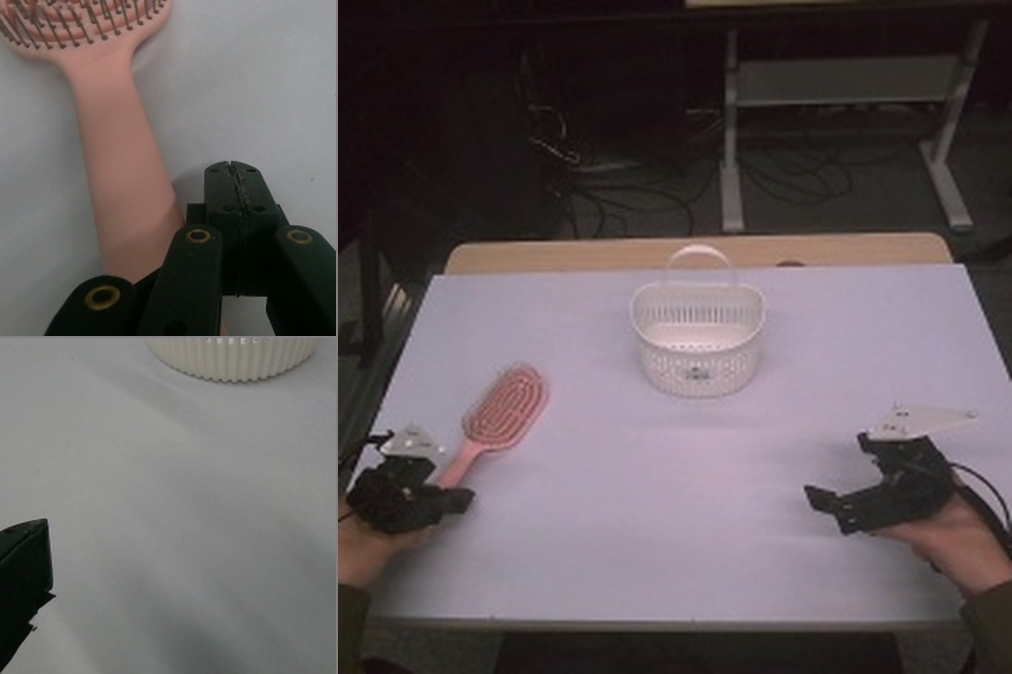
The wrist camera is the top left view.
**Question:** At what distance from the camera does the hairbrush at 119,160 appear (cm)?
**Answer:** 11.4 cm

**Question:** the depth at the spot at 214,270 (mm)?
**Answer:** 58 mm

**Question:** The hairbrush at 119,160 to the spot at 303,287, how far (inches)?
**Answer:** 3.1 in

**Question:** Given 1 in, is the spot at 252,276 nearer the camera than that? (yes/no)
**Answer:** no

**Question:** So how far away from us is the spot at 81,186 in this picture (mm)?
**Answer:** 121 mm

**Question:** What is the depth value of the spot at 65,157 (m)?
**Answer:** 0.125 m

